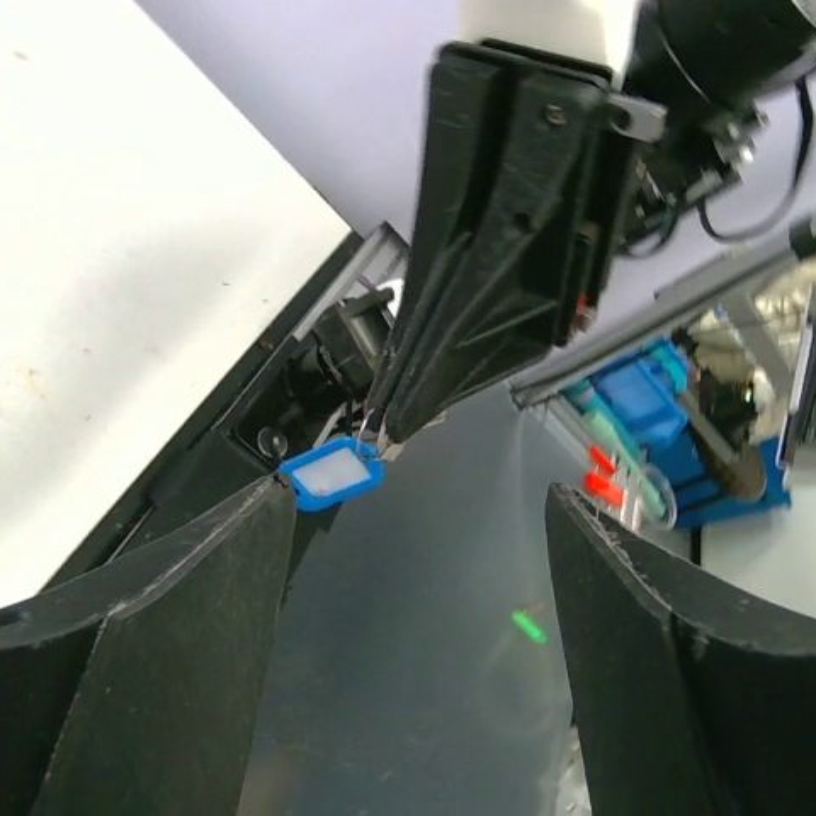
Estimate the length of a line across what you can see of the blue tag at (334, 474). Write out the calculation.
Physical size ≈ 2.1 cm
Edges: (321, 446), (347, 499)
Size in pixels = √((347 − 321)² + (499 − 446)²) = 59 px
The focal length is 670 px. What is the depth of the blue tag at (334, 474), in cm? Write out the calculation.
Distance from the camera = focal length × physical size / size in pixels = 670 × 2.1 / 59 = 23.8 cm
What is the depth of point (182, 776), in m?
0.089
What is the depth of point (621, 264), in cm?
79.4
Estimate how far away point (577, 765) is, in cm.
73.0
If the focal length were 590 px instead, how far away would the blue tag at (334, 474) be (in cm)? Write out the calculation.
Distance from the camera = focal length × physical size / size in pixels = 590 × 2.1 / 59 = 21.0 cm
